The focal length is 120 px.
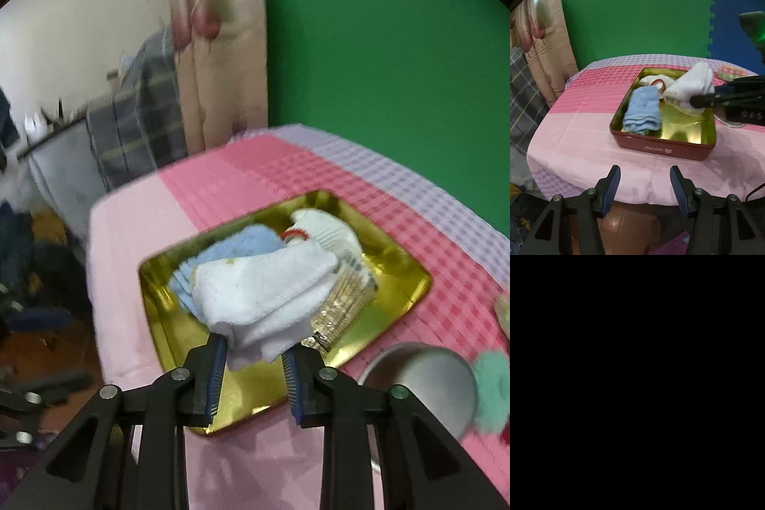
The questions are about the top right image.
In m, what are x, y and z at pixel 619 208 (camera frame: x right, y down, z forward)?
(-0.113, 0.481, 0.601)

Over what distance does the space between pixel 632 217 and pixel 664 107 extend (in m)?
0.643

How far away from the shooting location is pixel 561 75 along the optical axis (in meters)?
0.512

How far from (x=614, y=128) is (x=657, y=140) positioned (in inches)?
3.21

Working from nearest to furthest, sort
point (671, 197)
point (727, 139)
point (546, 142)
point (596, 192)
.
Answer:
1. point (596, 192)
2. point (671, 197)
3. point (727, 139)
4. point (546, 142)

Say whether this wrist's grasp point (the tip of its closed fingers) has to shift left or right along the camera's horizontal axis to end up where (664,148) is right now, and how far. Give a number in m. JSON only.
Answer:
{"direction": "right", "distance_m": 0.034}

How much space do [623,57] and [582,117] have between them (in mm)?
419

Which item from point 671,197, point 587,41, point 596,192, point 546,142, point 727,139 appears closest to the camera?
point 596,192

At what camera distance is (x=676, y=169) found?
0.102 m

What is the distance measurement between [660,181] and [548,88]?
26.17 inches

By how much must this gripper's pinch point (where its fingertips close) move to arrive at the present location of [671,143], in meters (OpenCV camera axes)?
(0.040, -0.019, 0.041)

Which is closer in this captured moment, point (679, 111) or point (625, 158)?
point (625, 158)

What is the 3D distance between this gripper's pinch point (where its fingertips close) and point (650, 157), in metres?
0.079

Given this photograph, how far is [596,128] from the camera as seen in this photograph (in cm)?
26.8

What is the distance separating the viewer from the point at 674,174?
0.322ft

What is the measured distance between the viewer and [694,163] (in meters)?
0.185

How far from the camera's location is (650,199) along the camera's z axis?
6.37 inches

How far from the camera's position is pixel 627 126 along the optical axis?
0.729 ft

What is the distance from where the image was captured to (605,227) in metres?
0.525

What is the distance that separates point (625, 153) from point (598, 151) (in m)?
0.058

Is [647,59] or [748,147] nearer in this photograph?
[748,147]

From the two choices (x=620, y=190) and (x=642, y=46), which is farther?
(x=642, y=46)

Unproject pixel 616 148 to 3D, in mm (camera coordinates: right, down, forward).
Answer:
(-41, 40, 228)

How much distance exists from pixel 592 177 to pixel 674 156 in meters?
0.153

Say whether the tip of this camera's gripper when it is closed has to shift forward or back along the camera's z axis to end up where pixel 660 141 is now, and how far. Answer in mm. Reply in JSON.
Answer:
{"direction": "forward", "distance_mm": 43}

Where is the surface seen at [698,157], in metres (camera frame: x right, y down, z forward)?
(0.101, 0.049, 0.177)

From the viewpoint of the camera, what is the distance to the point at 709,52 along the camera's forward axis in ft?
1.415
